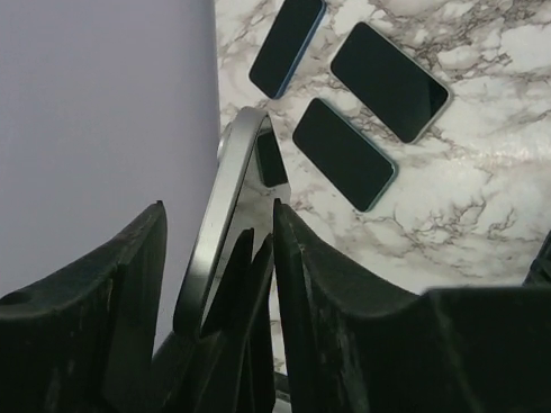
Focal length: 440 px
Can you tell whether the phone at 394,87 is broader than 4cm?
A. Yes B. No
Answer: A
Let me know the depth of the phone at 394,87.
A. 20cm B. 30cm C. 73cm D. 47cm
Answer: D
